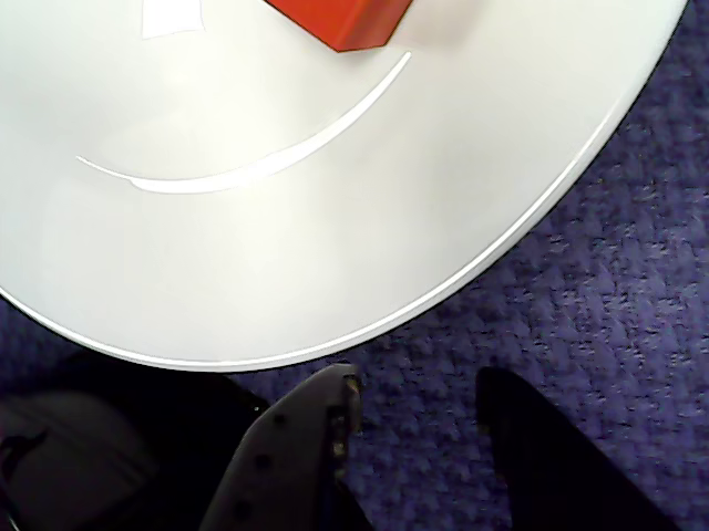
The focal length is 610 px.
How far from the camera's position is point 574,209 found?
124 mm

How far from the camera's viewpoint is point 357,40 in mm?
114

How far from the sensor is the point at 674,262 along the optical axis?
117 millimetres

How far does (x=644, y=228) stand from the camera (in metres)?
0.12

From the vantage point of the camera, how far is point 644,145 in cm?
11.3

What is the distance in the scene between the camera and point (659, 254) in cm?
11.8

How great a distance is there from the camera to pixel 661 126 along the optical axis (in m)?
0.11

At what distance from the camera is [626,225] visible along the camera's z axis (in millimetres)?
119

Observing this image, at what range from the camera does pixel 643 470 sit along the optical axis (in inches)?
5.23
